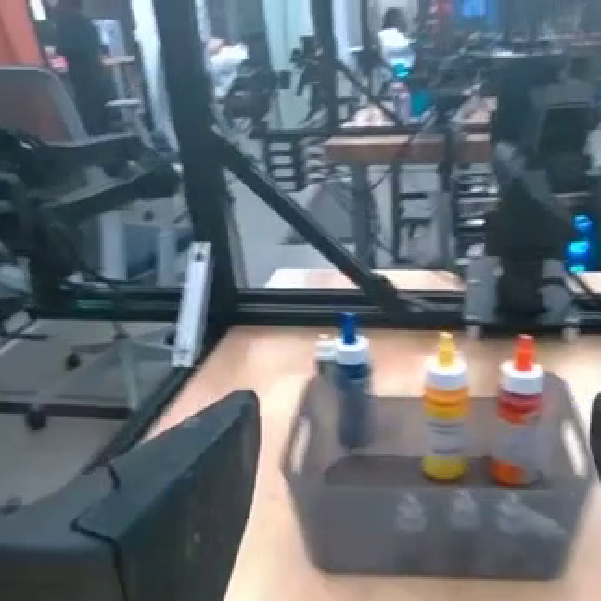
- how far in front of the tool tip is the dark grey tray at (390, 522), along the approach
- I'd say 8 inches.
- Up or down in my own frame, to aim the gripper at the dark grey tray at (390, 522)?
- The gripper should go down.
